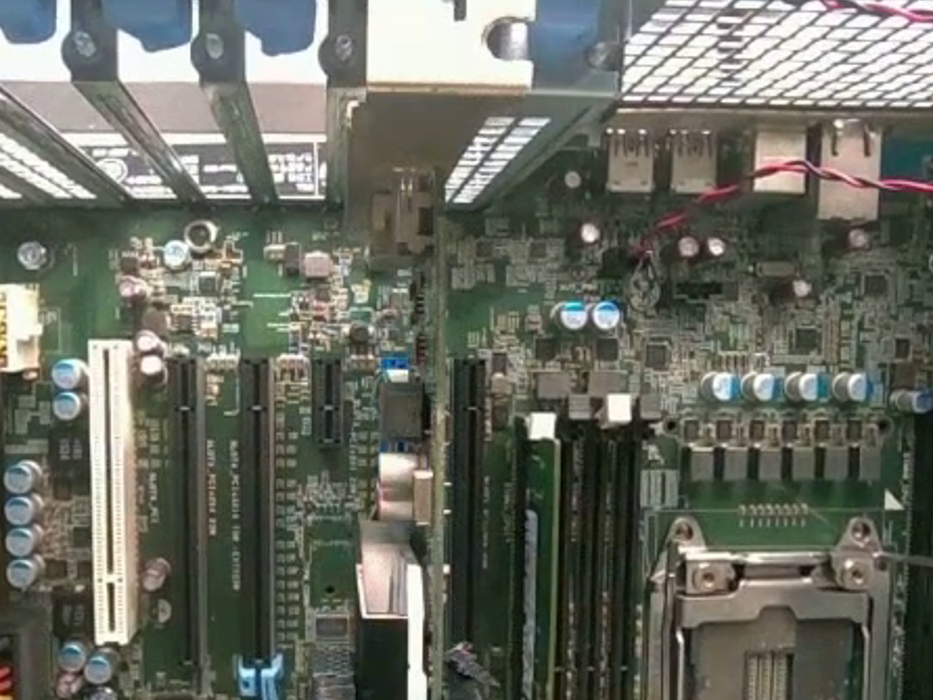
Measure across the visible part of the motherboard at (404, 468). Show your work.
Physical size ≈ 27.4 cm
Edge pixels: (8, 443), (912, 500)
Size in the image = √((912 - 8)² + (500 - 443)²) = 906 px
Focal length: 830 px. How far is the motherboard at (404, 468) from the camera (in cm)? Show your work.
Distance from the camera = focal length · physical size / size in the image = 830 · 27.4 / 906 = 25.1 cm
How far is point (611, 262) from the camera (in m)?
0.24
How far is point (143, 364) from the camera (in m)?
0.23
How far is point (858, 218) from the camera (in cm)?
21.7
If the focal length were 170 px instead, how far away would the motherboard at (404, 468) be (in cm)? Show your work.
Distance from the camera = focal length · physical size / size in the image = 170 · 27.4 / 906 = 5.1 cm
